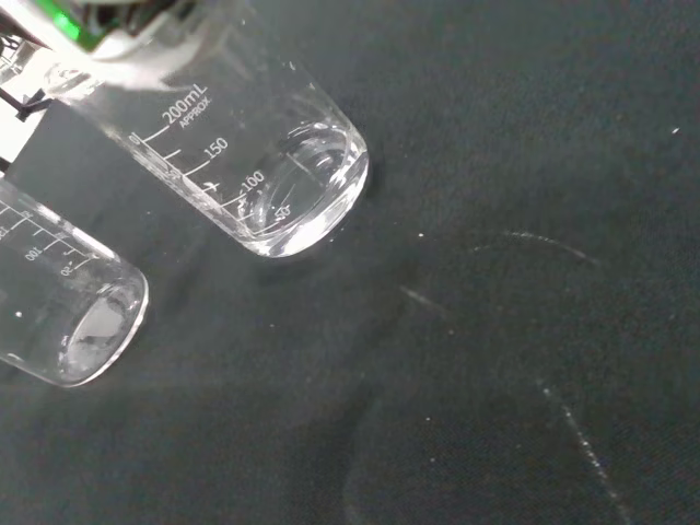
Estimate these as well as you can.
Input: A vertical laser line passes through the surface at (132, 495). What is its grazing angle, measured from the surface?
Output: 90°.
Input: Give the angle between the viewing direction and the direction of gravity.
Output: 53°.
